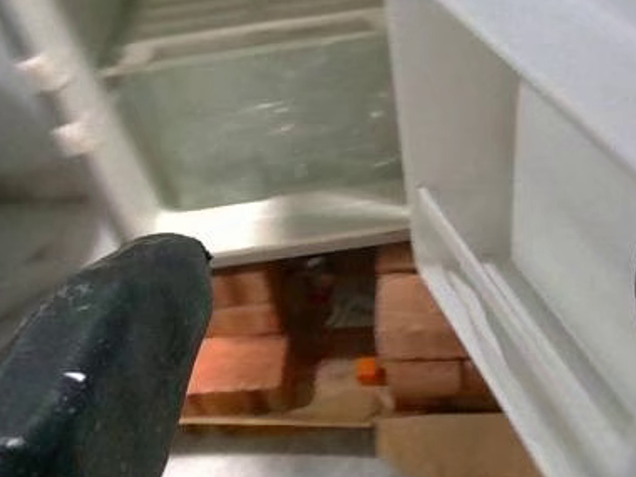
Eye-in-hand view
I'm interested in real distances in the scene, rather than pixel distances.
Distance (point x=2, y=367, point x=420, y=39) - 493 mm
point x=49, y=111 depth from viewpoint - 685 mm
straight-line distance point x=330, y=328 to point x=49, y=111 - 509 mm
camera-to-point x=5, y=394 distance - 63 mm
